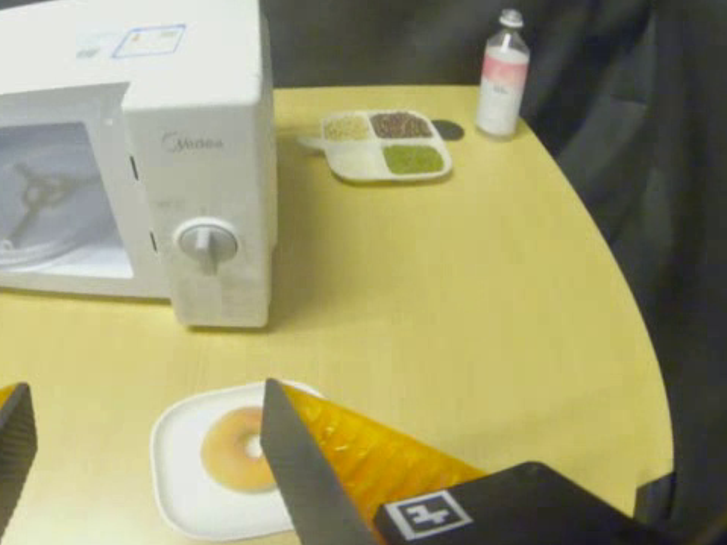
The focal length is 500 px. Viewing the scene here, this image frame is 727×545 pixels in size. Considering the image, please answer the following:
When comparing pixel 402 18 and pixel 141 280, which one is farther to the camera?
pixel 402 18

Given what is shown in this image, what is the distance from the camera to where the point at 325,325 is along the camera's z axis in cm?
42.9

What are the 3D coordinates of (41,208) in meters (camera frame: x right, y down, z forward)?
(-0.325, -0.068, 0.413)

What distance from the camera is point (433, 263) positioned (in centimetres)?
49.0

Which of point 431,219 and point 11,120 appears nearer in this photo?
point 11,120

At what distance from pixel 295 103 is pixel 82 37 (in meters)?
0.419

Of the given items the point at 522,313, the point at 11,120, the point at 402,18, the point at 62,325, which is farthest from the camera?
the point at 402,18

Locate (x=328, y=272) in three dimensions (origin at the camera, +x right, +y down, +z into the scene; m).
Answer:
(-0.034, 0.000, 0.472)

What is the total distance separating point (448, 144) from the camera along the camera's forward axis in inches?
25.03

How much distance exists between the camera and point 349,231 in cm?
51.1

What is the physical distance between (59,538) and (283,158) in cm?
52.3

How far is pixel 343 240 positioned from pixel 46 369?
31.9cm

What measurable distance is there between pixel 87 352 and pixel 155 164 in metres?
0.228

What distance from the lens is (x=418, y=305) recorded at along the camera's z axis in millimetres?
453

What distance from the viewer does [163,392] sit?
0.363 m

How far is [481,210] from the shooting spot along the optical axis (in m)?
0.549

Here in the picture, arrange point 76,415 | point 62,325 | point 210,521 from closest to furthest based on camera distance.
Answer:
point 210,521 < point 76,415 < point 62,325

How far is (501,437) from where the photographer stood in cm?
36.7

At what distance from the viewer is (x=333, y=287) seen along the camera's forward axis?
1.504 feet

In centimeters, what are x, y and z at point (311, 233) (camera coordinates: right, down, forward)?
(-5.4, -4.6, 50.6)

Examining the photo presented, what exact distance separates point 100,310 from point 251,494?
0.243m

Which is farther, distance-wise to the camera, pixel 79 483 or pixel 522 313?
pixel 522 313

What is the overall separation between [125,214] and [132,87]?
130mm
